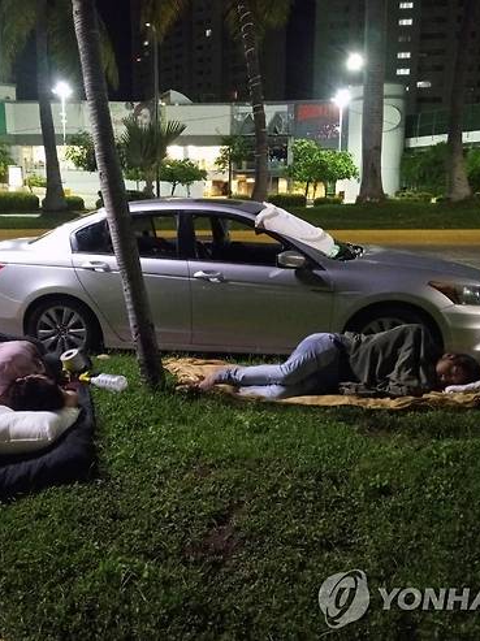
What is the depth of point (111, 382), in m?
4.906
